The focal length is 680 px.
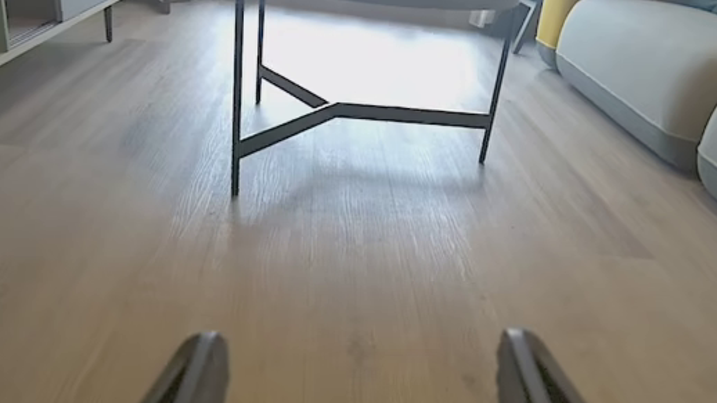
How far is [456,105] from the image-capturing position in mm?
2205

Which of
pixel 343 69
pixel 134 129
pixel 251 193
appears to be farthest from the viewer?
pixel 343 69

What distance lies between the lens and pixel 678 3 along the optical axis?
102.68 inches

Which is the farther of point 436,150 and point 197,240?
point 436,150

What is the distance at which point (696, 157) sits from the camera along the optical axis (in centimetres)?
179.2

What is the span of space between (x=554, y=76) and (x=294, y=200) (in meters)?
1.70

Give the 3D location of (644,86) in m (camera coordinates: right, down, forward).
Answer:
(0.837, -0.337, 1.993)

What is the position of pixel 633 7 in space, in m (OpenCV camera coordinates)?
(0.934, -0.659, 2.336)

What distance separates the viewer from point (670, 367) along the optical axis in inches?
40.30

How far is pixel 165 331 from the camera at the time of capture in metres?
1.00

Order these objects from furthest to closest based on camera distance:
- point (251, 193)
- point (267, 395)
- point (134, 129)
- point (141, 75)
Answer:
1. point (141, 75)
2. point (134, 129)
3. point (251, 193)
4. point (267, 395)

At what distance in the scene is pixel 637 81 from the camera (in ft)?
6.67

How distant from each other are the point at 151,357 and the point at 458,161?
104.6 cm

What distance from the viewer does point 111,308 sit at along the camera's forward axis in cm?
104.2

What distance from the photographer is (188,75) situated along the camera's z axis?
224.6cm

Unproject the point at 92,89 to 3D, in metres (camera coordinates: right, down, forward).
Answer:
(-0.768, -0.319, 2.008)

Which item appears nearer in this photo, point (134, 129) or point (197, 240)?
point (197, 240)

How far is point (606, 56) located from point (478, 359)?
160.8 cm

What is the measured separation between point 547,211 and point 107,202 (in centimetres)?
94.6

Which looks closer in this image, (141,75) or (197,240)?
(197,240)

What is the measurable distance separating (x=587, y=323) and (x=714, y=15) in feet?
5.66

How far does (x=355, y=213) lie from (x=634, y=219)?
654 millimetres

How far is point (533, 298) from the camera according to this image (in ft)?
3.86
